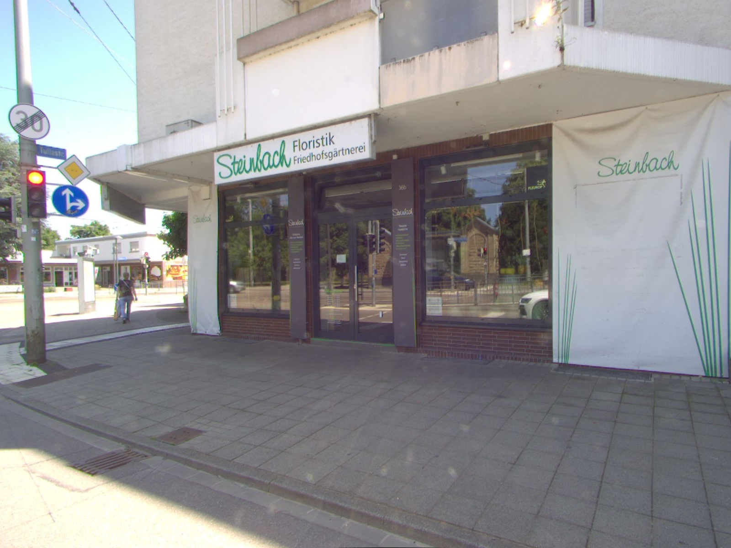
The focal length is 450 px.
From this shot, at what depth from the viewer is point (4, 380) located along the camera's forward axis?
285 inches

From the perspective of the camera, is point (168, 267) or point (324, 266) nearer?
point (324, 266)

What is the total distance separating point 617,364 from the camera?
5.72 metres

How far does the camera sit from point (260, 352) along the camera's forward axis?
317 inches

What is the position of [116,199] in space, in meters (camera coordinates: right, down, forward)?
(-5.63, -1.63, 10.51)

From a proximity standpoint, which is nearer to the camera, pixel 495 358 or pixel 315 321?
pixel 495 358

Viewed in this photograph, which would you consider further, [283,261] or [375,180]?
[283,261]

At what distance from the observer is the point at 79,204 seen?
28.7 feet

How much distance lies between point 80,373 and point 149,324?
20.7 ft

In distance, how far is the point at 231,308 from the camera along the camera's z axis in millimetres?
9990

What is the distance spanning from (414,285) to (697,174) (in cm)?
400

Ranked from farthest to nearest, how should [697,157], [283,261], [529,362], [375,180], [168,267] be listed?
[168,267] > [283,261] > [375,180] > [529,362] > [697,157]

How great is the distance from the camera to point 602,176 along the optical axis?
581 centimetres

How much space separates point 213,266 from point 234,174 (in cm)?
336

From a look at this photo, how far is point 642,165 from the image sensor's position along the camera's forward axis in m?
5.56

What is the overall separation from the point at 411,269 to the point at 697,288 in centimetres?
385

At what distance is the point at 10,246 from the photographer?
5326cm

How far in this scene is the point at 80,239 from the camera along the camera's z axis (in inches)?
2691

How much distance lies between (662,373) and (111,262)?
74.1m

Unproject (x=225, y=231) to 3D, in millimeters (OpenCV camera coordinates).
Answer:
(-3069, -889, 10043)

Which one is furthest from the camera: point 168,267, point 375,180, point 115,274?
point 115,274

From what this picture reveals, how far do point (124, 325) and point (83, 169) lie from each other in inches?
231

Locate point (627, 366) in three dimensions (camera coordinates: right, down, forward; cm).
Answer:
(341, 116, 564)
